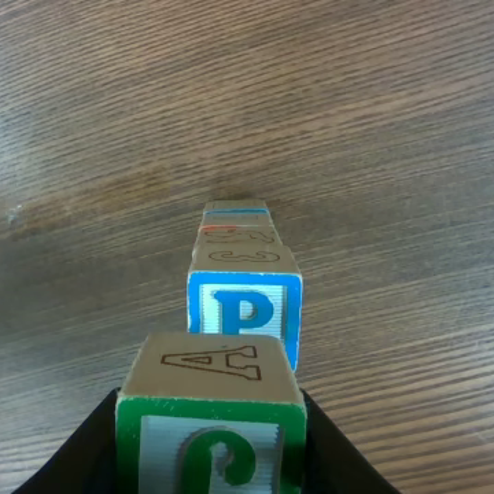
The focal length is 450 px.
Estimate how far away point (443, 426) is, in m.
0.256
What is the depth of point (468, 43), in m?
0.206
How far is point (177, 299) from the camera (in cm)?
24.6
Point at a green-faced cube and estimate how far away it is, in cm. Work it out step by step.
Location: (209, 405)
Edge pixels: (117, 413), (305, 413)
Size in the image = 305 - 117 = 188 px
True size ≈ 3.1 cm
Depth = focal length * true size / size in the image = 450 * 3.1 / 188 = 7.4 cm
